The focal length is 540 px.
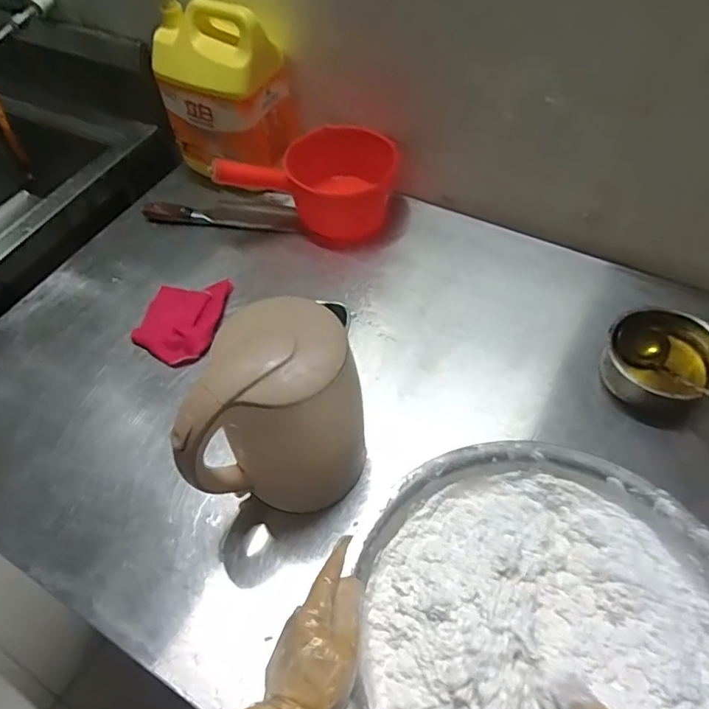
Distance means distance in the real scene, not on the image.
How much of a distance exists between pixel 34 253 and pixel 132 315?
311 millimetres

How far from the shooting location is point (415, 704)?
459 millimetres

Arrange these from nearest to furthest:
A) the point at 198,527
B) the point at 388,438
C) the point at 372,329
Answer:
1. the point at 198,527
2. the point at 388,438
3. the point at 372,329

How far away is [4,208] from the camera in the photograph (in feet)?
4.459

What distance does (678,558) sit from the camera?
1.723ft

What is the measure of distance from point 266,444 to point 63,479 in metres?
0.309

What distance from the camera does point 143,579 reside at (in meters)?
0.604

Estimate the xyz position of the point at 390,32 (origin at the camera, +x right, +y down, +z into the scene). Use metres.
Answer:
(0.082, -0.739, 1.307)

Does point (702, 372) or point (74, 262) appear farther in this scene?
point (74, 262)

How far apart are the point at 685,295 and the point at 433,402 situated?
44.4cm

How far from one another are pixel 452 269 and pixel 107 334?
0.554m

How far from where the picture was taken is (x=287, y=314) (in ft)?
1.685

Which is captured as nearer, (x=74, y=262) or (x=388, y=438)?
(x=388, y=438)

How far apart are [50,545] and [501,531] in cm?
52.8

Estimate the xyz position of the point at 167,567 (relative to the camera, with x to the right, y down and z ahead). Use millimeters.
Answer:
(-215, 245, 598)

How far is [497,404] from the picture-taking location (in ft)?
2.482

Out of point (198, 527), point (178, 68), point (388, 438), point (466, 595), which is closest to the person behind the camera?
point (466, 595)

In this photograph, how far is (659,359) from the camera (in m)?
0.716

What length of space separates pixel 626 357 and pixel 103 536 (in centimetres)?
70.3

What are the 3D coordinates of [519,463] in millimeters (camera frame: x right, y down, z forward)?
(174, 116, 571)

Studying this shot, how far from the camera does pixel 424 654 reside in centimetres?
47.1

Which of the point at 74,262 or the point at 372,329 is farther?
the point at 74,262

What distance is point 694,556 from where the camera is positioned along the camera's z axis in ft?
1.692
